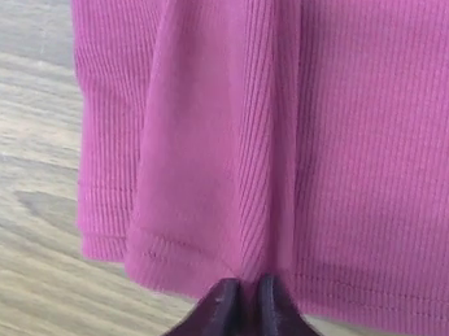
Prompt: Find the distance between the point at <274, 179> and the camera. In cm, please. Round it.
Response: Around 15 cm.

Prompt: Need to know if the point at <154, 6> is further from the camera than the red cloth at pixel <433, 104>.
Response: Yes

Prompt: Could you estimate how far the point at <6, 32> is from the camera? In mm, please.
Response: 205 mm from the camera.

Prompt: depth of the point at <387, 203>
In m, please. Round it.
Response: Somewhere near 0.15 m.

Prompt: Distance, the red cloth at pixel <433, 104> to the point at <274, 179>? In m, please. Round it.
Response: Roughly 0.05 m.

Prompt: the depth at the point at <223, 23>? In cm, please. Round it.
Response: I'd say 16 cm.

